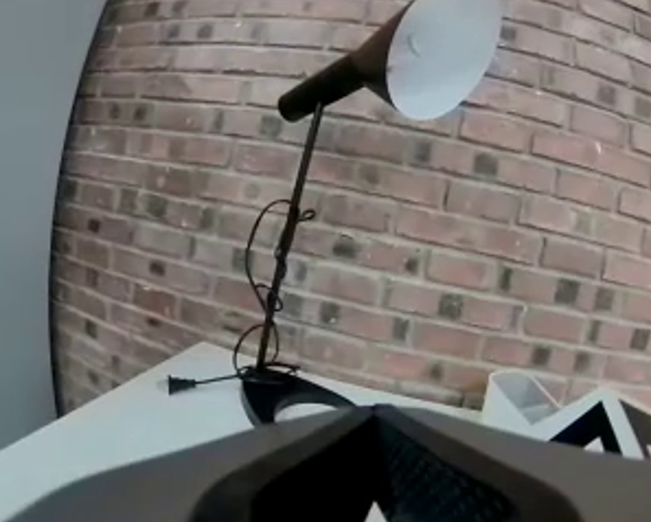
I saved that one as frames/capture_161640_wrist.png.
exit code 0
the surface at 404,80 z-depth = 0.32 m.
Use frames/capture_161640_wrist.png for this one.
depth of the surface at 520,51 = 0.43 m.
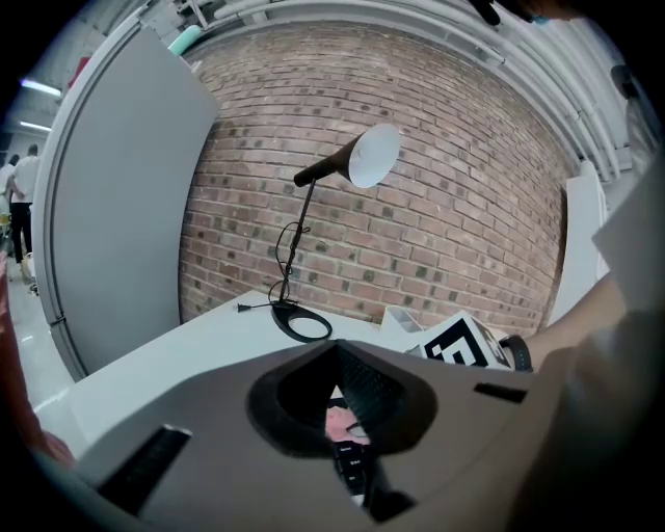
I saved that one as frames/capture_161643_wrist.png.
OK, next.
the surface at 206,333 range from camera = 0.27 m.
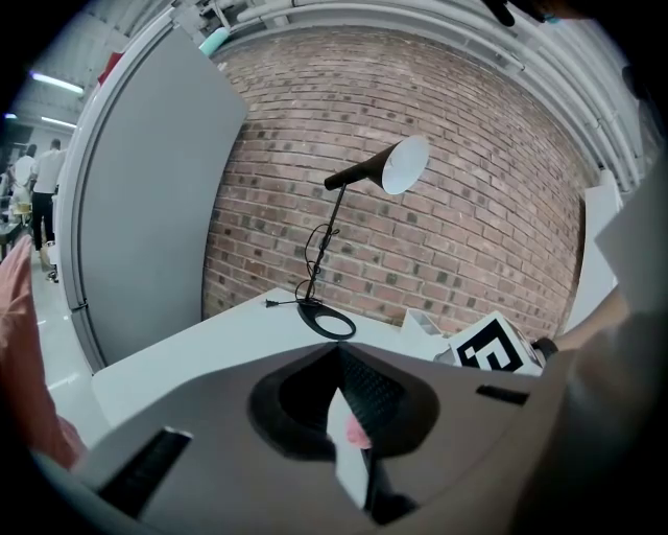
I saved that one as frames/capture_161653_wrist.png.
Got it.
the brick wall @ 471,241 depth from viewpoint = 0.50 m.
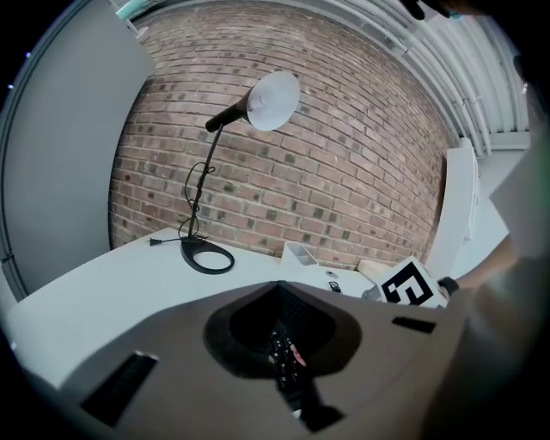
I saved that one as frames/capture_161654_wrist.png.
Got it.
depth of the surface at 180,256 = 0.32 m.
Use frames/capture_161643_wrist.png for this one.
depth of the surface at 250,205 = 0.54 m.
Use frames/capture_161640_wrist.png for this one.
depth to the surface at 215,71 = 0.55 m.
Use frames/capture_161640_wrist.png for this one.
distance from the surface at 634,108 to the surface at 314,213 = 0.60 m.
